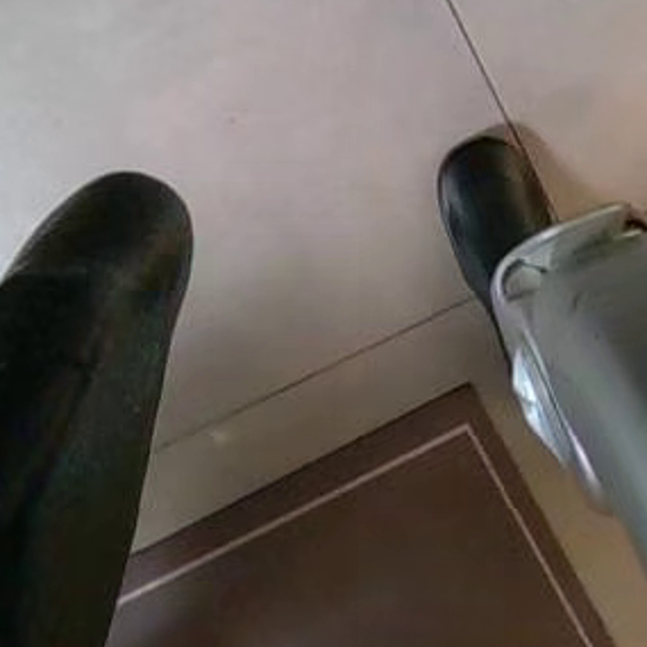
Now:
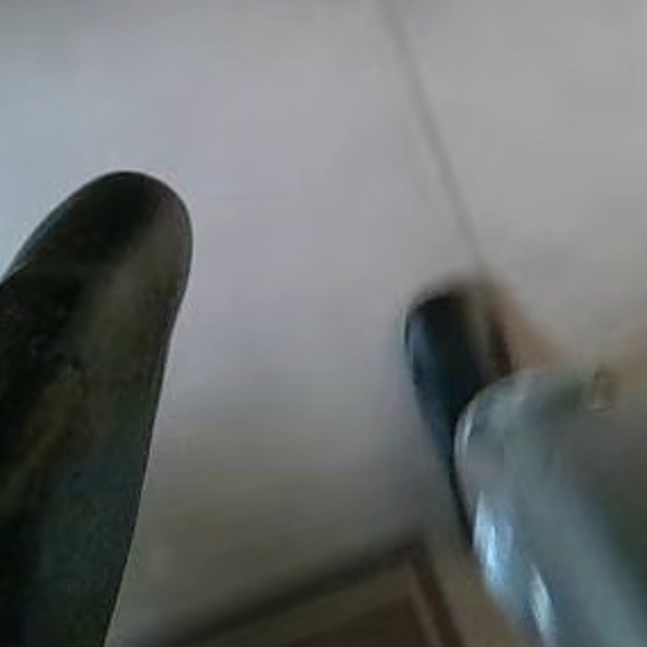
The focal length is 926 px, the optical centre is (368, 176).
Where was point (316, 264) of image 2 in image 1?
[340, 131]
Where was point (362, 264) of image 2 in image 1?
[385, 126]
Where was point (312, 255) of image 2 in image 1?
[334, 122]
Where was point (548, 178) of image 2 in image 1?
[567, 19]
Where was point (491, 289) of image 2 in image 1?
[519, 141]
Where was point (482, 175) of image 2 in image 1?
[499, 24]
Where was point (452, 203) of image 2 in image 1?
[471, 55]
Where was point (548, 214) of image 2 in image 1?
[570, 56]
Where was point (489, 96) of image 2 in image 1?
out of view
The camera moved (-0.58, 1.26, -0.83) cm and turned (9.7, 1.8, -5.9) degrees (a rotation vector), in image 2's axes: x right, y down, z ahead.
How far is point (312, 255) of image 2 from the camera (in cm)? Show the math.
Match in image 1: (334, 122)
Lens distortion: small
With the camera's turn undone = (334, 122) rotated by (-9.7, -1.8, 5.9) degrees = (302, 274)
Parallax in y = 274 − 255 = 19 px
Pixels from centre = 274 − 176 = 98 px
Depth = (focal length × move down − pixels from centre × move ahead) ÷ parallax = (926 × 1.26 − 98 × (-0.83)) ÷ 19 = (1166.76 − (-81.34)) ÷ 19 = 1248.1 ÷ 19 = 65.7 cm
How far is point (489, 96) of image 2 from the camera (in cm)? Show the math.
Match in image 1: out of view, so can't triangulate
Depth ≈ 65.7 cm
